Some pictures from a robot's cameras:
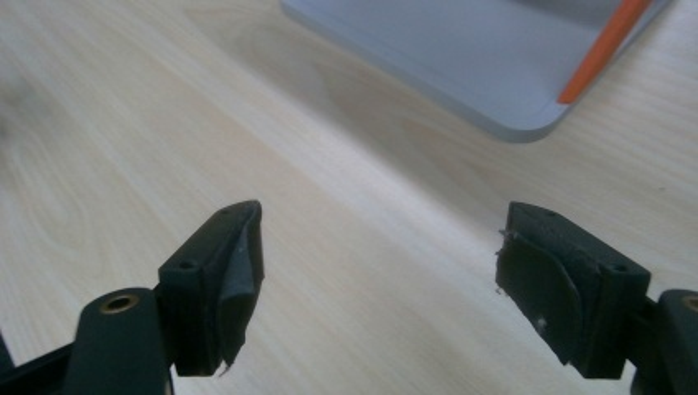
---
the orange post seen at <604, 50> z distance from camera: 169 mm
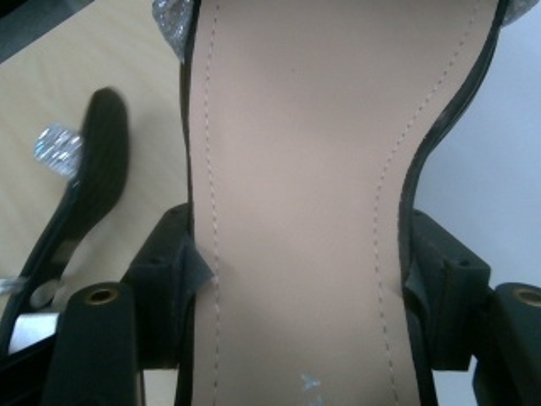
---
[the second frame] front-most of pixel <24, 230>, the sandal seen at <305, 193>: the sandal seen at <305, 193>
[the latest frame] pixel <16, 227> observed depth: 345 mm
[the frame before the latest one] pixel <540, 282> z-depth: 80 mm
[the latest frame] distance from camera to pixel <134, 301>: 70 mm
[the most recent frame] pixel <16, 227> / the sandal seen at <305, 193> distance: 367 mm
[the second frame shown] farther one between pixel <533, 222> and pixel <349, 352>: pixel <533, 222>
